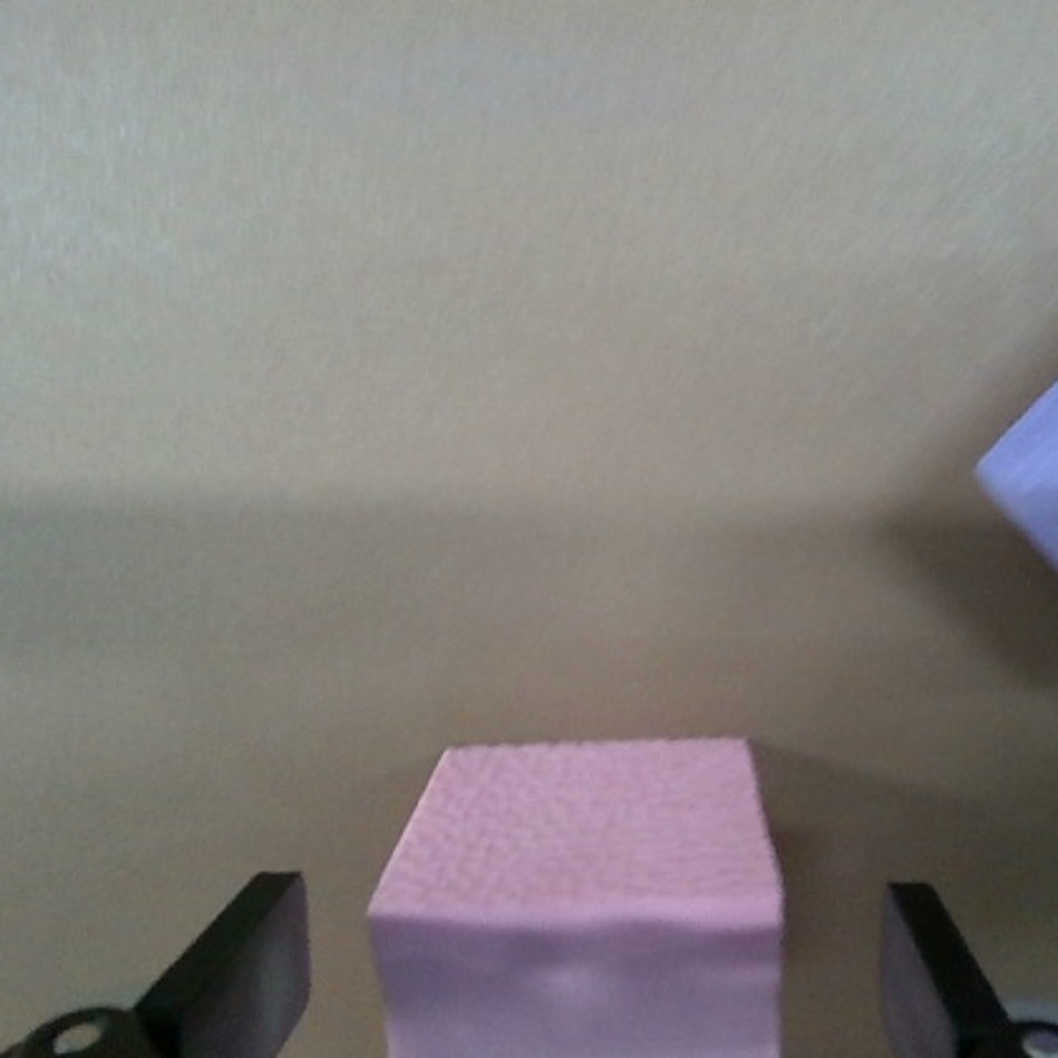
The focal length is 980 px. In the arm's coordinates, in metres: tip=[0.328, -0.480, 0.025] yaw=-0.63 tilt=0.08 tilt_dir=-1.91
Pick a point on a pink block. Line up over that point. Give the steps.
Pink block: at (588, 940)
Where the gripper would land: (596, 929)
Gap right in the picture ≈ 0.000 m
Gap up in the picture ≈ 0.015 m
Picture right, in the arm's axes = (cos(yaw), sin(yaw)) = (cos(-0.63), sin(-0.63)) = (0.808, -0.589)
Picture up, in the arm's axes = (-sin(yaw), cos(yaw)) = (0.589, 0.808)
Move = gap right · picture right + gap up · picture up = 0.000 · (0.808, -0.589) + 0.015 · (0.589, 0.808) = (0.009, 0.012) m
Target = tip + move = (0.328, -0.480) + (0.009, 0.012) = (0.337, -0.468) m
Length of the move = √(0.009² + 0.012²) = 0.015 m
Lined up to begin with (within 0.02 m)? 0.015 < 0.02, so yes
